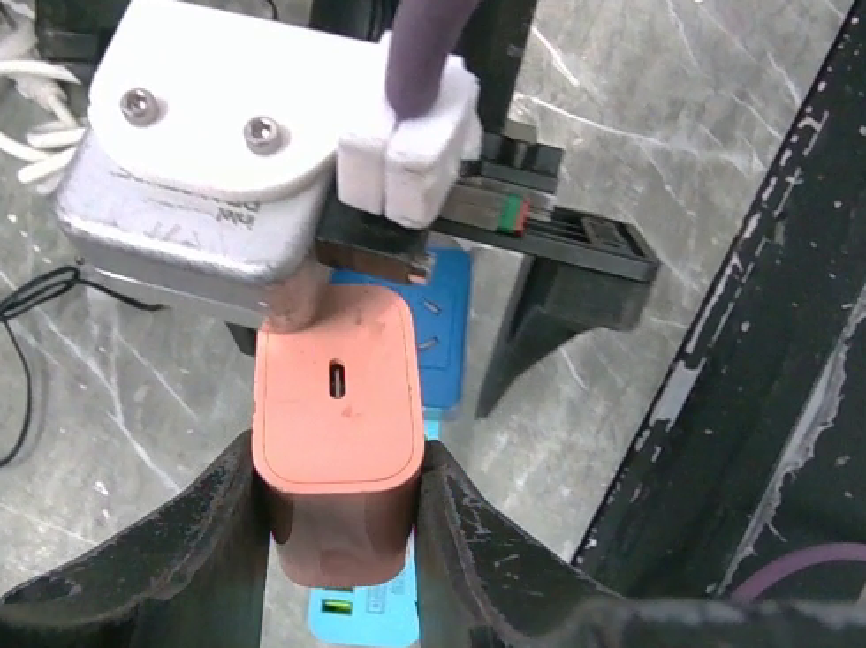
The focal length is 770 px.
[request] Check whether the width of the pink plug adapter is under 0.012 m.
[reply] Nope
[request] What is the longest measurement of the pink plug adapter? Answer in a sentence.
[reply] Physically, the pink plug adapter is about 0.06 m in length.
